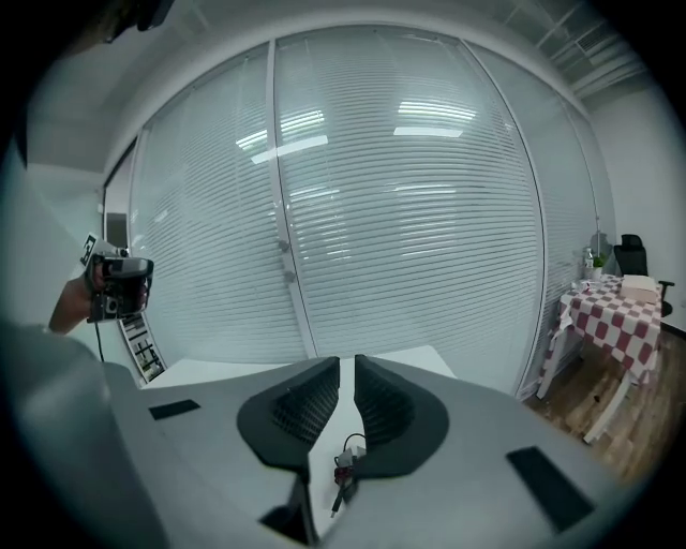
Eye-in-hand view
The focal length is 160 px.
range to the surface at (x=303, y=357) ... 23.2 in
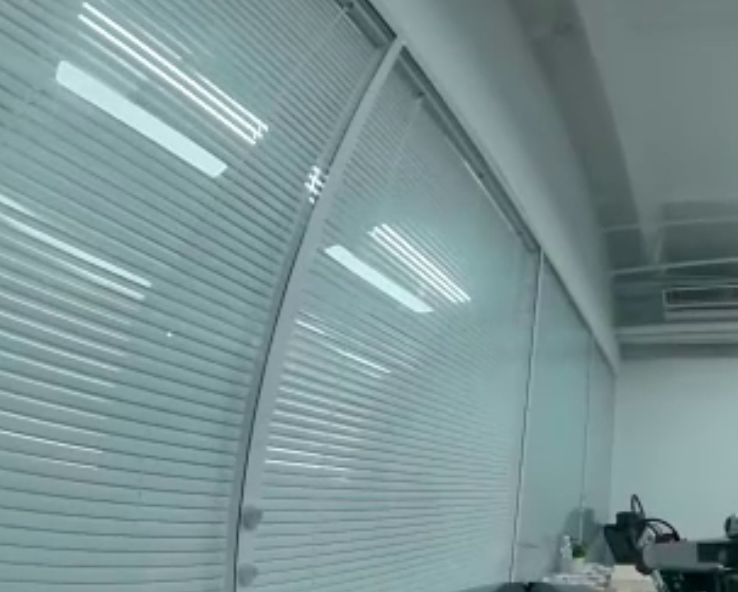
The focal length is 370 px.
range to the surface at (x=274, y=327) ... 30.9 in
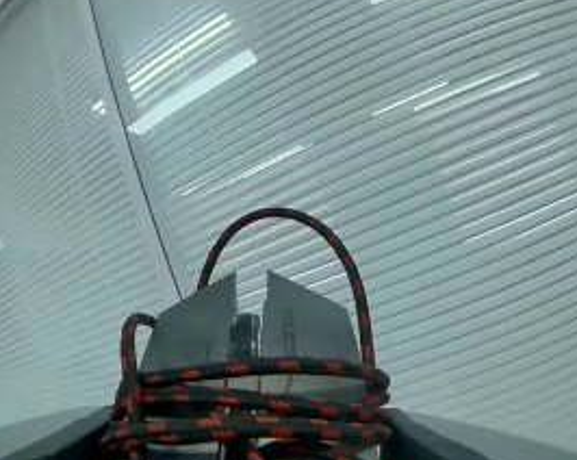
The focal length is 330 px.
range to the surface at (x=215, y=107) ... 24.5 in
